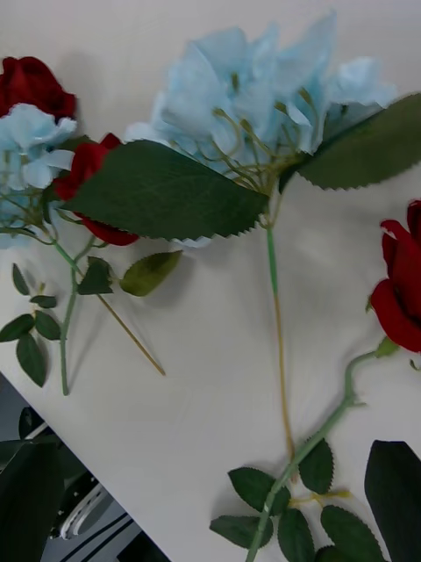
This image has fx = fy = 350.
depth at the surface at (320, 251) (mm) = 243
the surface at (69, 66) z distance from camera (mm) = 359
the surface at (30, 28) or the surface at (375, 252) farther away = surface at (30, 28)
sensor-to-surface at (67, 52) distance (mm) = 358
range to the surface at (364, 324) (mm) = 233
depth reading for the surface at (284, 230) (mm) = 255
